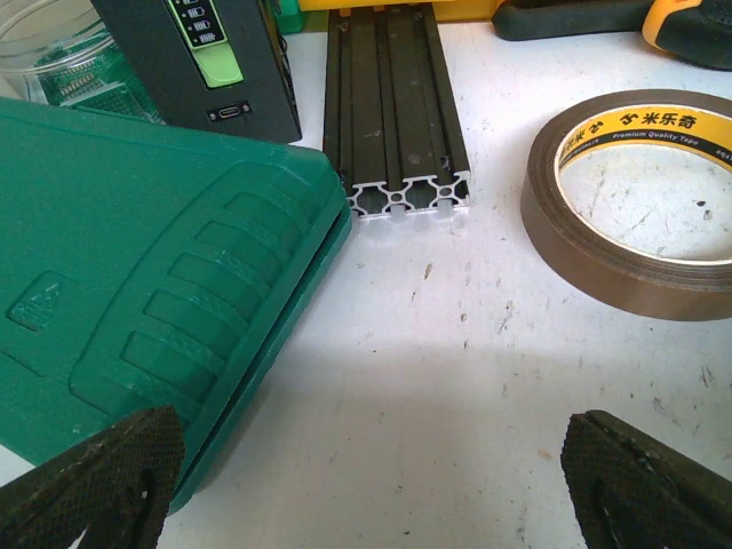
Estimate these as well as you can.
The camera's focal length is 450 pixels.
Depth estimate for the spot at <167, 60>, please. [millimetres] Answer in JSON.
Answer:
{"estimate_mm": 179}
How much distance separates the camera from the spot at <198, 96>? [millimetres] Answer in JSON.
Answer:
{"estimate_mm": 194}
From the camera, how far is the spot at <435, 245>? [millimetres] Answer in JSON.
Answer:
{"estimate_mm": 177}
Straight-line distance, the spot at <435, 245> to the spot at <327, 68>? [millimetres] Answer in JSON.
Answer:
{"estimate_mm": 116}
